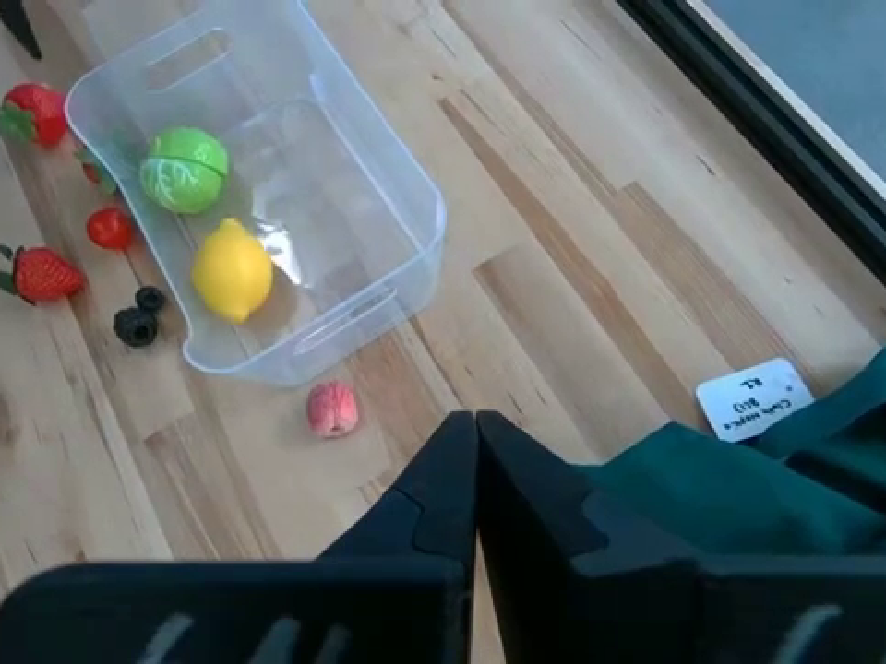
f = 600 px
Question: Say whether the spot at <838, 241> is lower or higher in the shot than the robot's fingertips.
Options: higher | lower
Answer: higher

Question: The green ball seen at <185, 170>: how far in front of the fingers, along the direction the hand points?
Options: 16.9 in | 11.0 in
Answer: 11.0 in

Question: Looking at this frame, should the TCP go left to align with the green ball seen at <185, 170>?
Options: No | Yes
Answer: Yes

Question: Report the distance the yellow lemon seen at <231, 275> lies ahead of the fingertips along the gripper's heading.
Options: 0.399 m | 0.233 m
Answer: 0.233 m

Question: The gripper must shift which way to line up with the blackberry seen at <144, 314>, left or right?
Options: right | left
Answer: left

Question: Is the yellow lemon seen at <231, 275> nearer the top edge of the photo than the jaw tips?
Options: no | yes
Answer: yes

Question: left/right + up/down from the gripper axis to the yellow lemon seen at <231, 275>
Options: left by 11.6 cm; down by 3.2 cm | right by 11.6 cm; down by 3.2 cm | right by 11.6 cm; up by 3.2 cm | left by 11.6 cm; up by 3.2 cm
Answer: left by 11.6 cm; down by 3.2 cm

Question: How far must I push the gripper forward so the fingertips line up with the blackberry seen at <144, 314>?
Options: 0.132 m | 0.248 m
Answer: 0.248 m

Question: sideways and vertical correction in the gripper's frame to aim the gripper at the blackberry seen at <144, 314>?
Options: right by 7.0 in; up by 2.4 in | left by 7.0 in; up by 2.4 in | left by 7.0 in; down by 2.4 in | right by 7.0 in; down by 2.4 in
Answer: left by 7.0 in; down by 2.4 in

